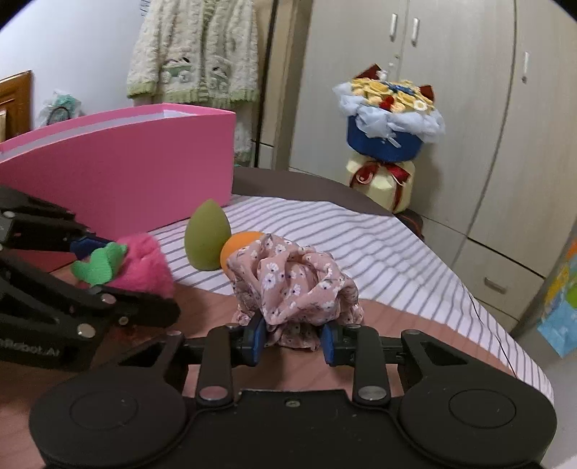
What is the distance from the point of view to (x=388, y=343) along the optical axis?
90 millimetres

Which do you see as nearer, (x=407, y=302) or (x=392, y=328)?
(x=392, y=328)

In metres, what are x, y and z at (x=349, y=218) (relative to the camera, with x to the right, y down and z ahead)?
(0.072, -0.045, 0.324)

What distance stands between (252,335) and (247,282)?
29 mm

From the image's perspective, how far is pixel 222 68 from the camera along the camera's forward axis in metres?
0.891

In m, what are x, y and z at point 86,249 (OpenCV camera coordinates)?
(-0.128, -0.004, 0.132)

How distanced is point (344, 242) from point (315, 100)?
0.782 meters

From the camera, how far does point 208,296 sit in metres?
0.189

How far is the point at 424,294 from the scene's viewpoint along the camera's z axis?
8.83 inches

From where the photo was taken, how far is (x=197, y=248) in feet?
0.658

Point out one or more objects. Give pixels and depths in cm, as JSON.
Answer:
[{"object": "pink floral scrunchie", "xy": [296, 285], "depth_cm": 11.8}, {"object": "fluffy garment", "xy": [195, 51], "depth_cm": 75.9}, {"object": "wooden table", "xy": [415, 318], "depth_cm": 19.7}]

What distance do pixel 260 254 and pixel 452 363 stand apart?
0.312 feet

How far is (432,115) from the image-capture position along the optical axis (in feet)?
1.620

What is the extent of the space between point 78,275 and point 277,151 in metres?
1.173

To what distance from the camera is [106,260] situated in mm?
116

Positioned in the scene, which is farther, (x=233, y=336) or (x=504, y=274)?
(x=504, y=274)

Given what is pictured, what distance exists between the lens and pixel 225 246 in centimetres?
19.6

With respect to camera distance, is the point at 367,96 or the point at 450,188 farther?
the point at 450,188
